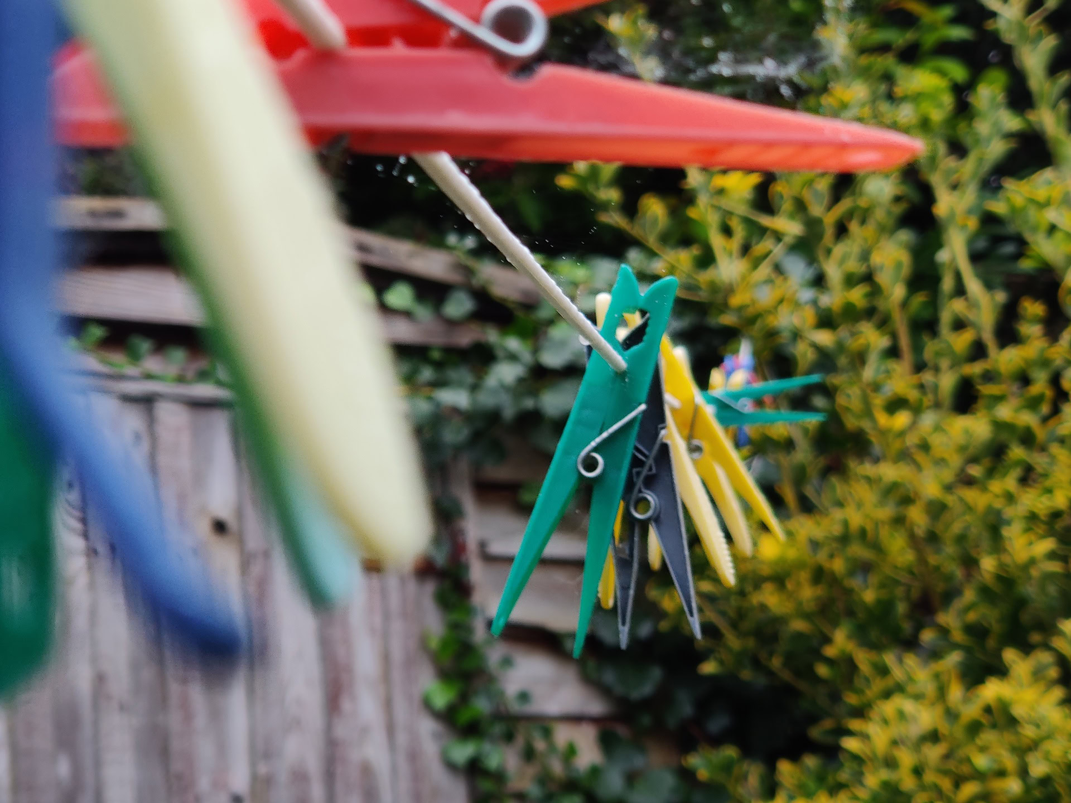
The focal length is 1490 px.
[INFO] deeper object, the yellow clothes peg at column 617, row 523 vs the white washing line cord at column 511, row 245: The yellow clothes peg
[INFO] straight-line distance the yellow clothes peg at column 617, row 523 to the teal clothes peg at column 597, row 445: 1.0 inches
[INFO] point column 270, row 288 to the white washing line cord at column 511, row 245 straight line: 3.6 inches
[INFO] farther item, point column 182, row 18 vs the teal clothes peg at column 597, row 445: The teal clothes peg at column 597, row 445
[INFO] direct distance point column 280, row 236–point column 215, row 620: 1.7 inches
[INFO] point column 215, row 620 distance from lens: 6.4 inches
